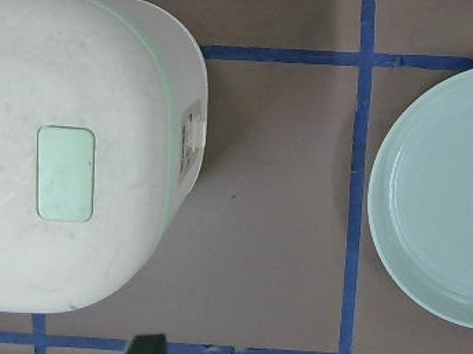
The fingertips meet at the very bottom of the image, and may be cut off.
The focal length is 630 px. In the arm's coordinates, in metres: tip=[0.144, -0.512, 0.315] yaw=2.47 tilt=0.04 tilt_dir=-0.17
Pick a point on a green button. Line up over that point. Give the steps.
Green button: pixel (65, 155)
Spot straight below the gripper: (343, 142)
Error right in the image ≈ -0.131 m
Error up in the image ≈ 0.026 m (as if seen from straight overhead; perspective puts the point's pixel below the landing spot)
Image right, in the arm's axes = (cos(yaw), sin(yaw)) = (cos(2.47), sin(2.47)) = (-0.783, 0.622)
Image up, in the arm's axes = (-sin(yaw), cos(yaw)) = (-0.622, -0.783)
Move = error right * image right + error up * image up = -0.131 * (-0.783, 0.622) + 0.026 * (-0.622, -0.783) = (0.086, -0.102) m
Target = tip + move = (0.144, -0.512) + (0.086, -0.102) = (0.230, -0.614) m
Length of the move = sqrt(0.086^2 + (-0.102)^2) = 0.133 m
Lined up before moving (within 0.02 m)? 0.133 >= 0.02, so no
